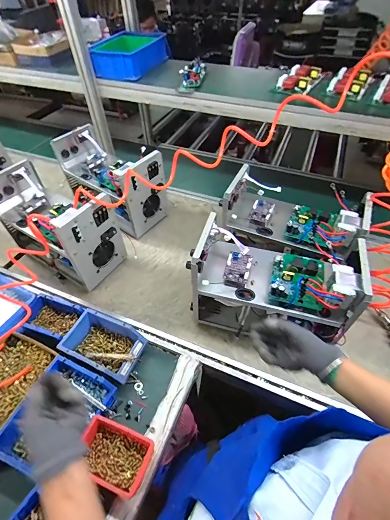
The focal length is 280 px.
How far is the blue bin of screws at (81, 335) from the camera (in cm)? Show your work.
Edge pixels: (69, 330), (136, 365)
Physical size ~ 19.0 cm
Apparent size = sqrt((136 - 69)**2 + (365 - 330)**2) = 76 px
Depth = focal length * physical size / apparent size = 280 * 19.0 / 76 = 70.0 cm
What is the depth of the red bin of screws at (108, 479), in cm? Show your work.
Edge pixels: (83, 435), (147, 468)
Physical size ~ 14.5 cm
Apparent size = sqrt((147 - 83)**2 + (468 - 435)**2) = 72 px
Depth = focal length * physical size / apparent size = 280 * 14.5 / 72 = 56.4 cm
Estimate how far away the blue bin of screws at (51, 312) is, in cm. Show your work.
Edge pixels: (30, 303), (75, 322)
Physical size ~ 13.5 cm
Apparent size = sqrt((75 - 30)**2 + (322 - 303)**2) = 49 px
Depth = focal length * physical size / apparent size = 280 * 13.5 / 49 = 77.1 cm
